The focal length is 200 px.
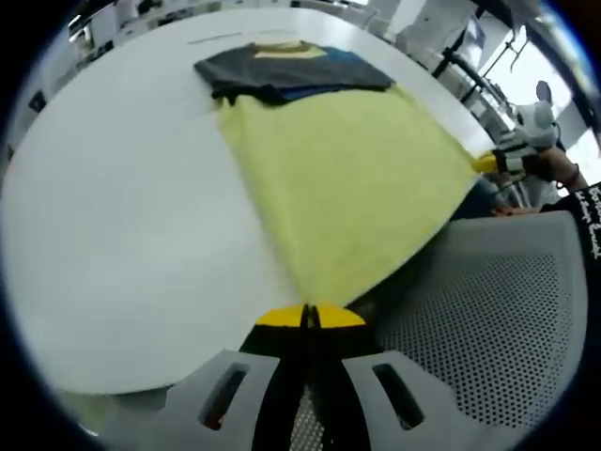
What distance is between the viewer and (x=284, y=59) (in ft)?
0.80

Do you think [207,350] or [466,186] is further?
[466,186]

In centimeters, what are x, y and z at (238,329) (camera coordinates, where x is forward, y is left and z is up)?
(11.0, 4.5, -7.0)

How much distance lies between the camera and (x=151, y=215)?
12.2 cm

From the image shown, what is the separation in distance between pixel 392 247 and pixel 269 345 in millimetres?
121

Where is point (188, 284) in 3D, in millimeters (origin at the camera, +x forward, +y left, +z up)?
(112, 81, -42)

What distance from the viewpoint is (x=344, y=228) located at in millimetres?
150

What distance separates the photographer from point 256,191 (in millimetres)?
149

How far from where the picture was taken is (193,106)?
0.17 metres

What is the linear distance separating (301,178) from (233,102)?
12.5 centimetres

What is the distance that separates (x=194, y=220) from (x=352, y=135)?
0.568ft

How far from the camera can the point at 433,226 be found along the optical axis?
17.1cm

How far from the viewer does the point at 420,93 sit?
1.067 feet

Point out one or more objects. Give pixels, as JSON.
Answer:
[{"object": "white table", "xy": [123, 216]}]

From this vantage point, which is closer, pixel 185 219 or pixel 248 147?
pixel 185 219

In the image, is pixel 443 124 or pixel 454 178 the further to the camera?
pixel 443 124

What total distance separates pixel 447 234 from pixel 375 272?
113 mm

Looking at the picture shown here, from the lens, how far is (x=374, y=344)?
2.72 inches
